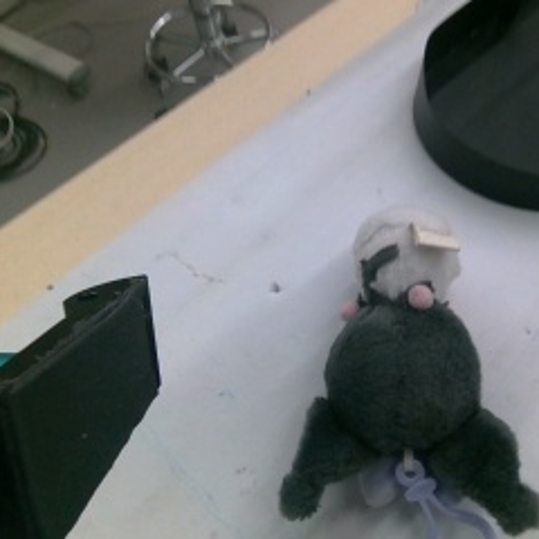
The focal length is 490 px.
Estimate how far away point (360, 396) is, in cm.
17.9
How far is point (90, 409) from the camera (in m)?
0.070
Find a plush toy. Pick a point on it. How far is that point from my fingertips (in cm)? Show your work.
Where the fingertips would meet: pixel (380, 301), depth ≈ 11.4 cm
Plush toy: pixel (400, 409), depth ≈ 17.3 cm
Ahead = object depth − fingertip depth = 17.3 − 11.4 = 5.9 cm
Right of the fingertips ≈ 1.2 cm
Down from the fingertips ≈ 4.2 cm
Straight-line distance = √(ahead² + right² + down²) = √(5.9² + 1.2² + 4.2²) = 7.3 cm
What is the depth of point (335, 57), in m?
0.369
